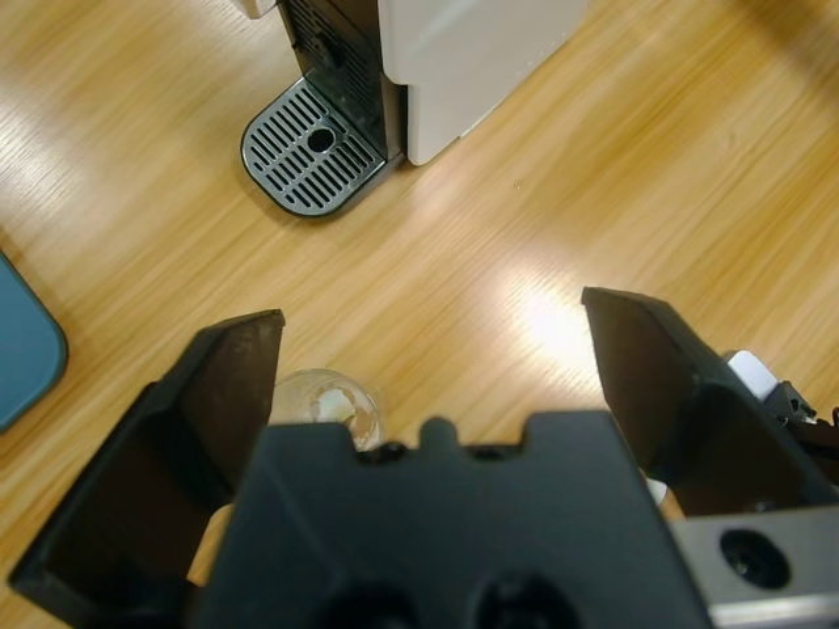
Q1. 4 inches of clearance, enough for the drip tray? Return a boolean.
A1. True

